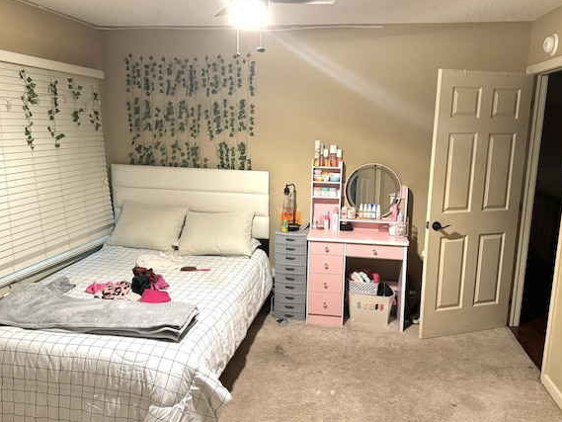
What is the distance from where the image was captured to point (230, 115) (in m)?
3.97

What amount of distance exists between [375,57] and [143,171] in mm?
2365

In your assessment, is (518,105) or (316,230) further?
(316,230)

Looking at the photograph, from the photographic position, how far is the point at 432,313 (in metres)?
3.37

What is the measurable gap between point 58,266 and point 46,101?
130 cm

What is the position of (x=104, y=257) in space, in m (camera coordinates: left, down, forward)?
(1.49, 0.39, 3.64)

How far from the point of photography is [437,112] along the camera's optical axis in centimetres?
310

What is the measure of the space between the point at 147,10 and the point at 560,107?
4048 mm

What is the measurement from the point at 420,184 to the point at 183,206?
2185mm

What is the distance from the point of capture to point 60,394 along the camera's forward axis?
213 centimetres

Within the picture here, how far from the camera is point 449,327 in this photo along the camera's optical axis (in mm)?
3436

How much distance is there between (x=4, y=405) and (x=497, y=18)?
13.5ft

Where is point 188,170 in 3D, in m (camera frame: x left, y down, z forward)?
(0.87, -0.38, 4.01)

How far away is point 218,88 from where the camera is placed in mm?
3936

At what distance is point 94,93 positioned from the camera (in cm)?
391

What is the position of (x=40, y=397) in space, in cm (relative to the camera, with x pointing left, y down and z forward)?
(118, 92, 215)

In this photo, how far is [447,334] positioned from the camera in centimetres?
345

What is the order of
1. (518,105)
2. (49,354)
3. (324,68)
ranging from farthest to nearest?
1. (324,68)
2. (518,105)
3. (49,354)

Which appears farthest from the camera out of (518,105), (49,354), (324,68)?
(324,68)

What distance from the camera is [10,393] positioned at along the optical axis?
2.18 metres

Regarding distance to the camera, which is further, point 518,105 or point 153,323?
point 518,105

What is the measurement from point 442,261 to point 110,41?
356cm

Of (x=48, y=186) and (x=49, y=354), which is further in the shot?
(x=48, y=186)
